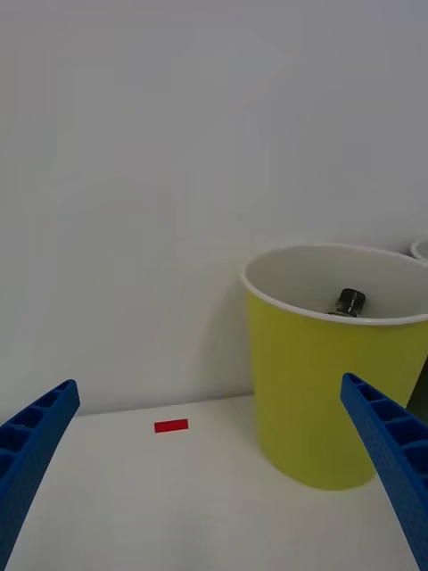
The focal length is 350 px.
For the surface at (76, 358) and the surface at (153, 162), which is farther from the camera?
surface at (76, 358)
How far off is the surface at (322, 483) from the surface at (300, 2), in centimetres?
51
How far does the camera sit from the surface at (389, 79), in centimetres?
40
